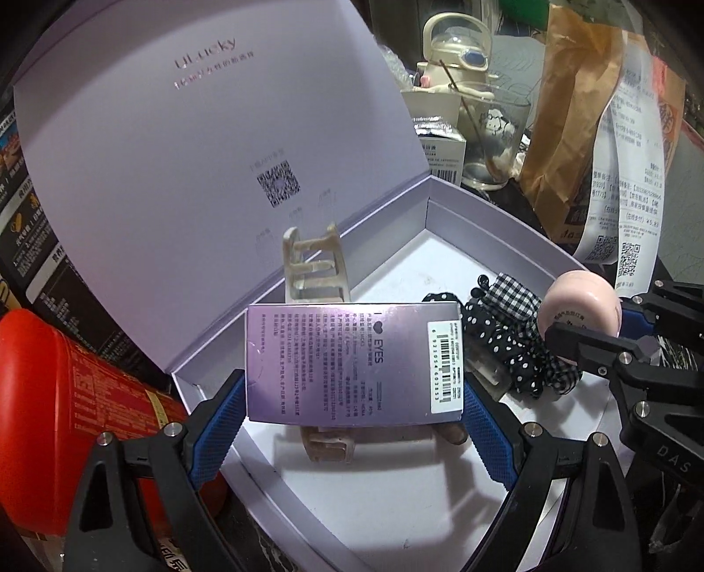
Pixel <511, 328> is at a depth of 14.5 cm.
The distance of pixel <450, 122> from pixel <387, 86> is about 10.0 cm.
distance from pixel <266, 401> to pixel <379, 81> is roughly 19.4 cm
